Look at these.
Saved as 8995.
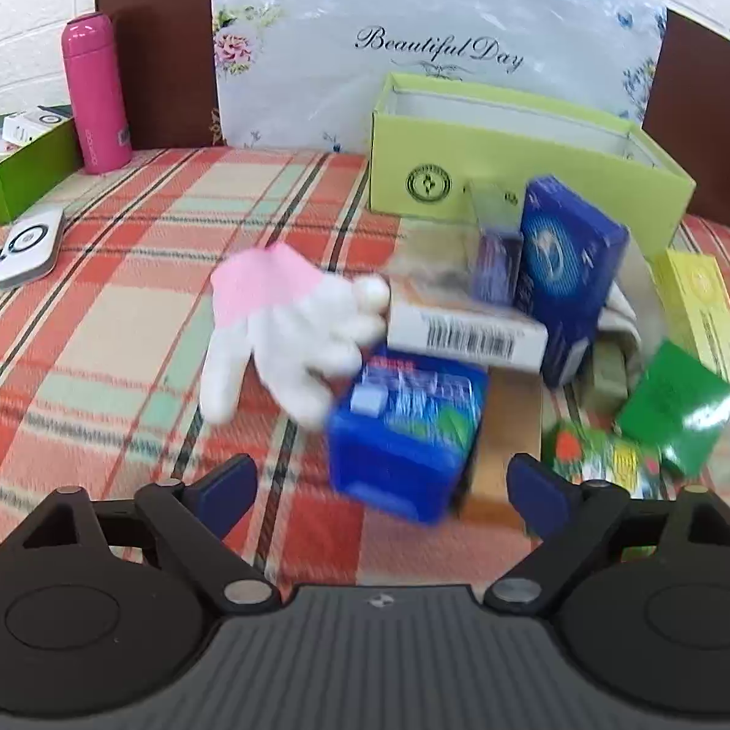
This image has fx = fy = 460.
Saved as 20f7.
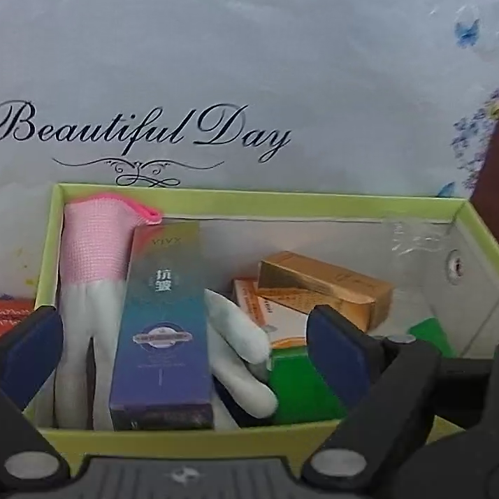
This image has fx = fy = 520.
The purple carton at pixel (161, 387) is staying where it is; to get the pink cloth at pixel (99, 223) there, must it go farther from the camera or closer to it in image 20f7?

closer

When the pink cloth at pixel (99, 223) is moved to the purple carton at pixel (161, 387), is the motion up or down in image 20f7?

down

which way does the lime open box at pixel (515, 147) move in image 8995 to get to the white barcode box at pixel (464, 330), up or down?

down

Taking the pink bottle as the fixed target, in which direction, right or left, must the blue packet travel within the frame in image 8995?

left

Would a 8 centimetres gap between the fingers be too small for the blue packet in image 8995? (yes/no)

no

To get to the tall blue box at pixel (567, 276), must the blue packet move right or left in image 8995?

right

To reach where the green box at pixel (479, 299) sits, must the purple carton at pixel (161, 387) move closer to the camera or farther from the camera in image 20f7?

farther

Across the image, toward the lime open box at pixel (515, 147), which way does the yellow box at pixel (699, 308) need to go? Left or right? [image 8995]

left

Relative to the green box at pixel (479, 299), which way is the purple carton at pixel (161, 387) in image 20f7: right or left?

left

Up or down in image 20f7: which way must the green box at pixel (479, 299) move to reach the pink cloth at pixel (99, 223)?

up

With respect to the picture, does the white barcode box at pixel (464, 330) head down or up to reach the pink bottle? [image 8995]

up

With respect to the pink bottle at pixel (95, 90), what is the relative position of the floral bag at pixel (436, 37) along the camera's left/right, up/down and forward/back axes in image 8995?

right by 37.4 centimetres; up by 3.0 centimetres; forward by 1.1 centimetres

